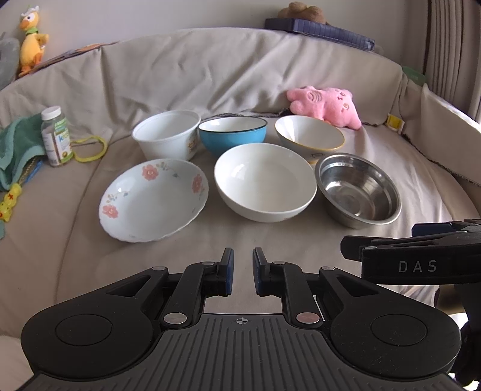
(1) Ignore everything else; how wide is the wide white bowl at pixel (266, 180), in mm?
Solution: My estimate is 159 millimeters.
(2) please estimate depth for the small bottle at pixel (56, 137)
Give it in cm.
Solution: Somewhere near 42.1 centimeters.
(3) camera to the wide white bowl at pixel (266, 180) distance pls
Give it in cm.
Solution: It's about 38.5 centimeters away.
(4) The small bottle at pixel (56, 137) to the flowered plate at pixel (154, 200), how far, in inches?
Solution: I'd say 14.5 inches.
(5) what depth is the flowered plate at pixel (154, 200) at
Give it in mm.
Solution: I'd say 378 millimeters.
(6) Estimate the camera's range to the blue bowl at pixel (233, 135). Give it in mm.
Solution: I'd estimate 385 millimeters.
